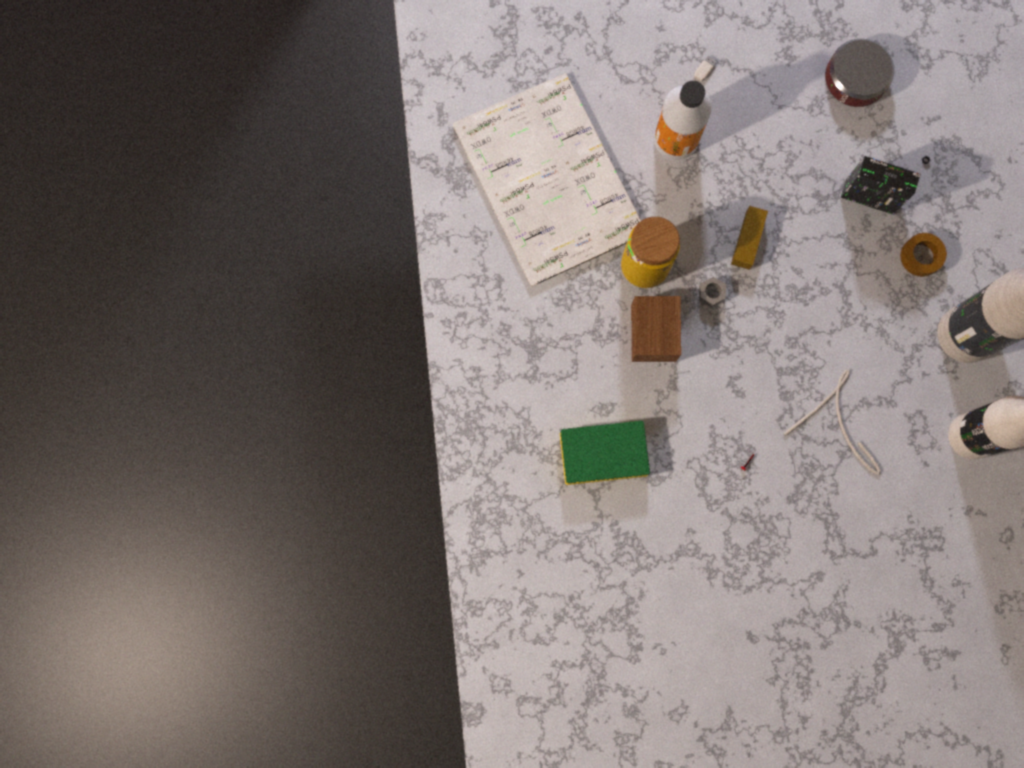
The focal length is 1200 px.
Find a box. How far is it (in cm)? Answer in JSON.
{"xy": [880, 185], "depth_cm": 150.3}
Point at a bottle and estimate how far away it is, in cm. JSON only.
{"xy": [682, 120], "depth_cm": 147.7}
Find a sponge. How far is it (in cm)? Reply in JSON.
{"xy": [604, 452], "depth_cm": 149.5}
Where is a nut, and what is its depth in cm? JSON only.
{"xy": [712, 300], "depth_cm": 154.0}
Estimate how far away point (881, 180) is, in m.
1.49
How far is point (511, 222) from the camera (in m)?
1.57
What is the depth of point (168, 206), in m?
2.30
